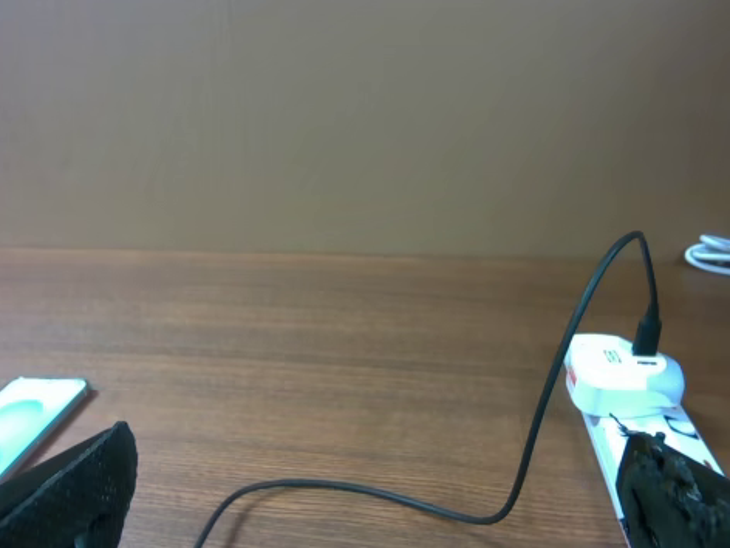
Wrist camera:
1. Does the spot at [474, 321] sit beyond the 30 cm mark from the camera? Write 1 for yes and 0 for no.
1
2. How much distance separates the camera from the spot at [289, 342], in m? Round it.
About 0.47 m
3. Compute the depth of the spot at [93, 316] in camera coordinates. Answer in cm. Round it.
About 53 cm
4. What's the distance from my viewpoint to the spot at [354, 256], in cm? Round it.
About 65 cm
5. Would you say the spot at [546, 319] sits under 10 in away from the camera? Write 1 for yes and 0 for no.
0
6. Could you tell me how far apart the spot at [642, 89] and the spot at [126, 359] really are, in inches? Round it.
About 23 in
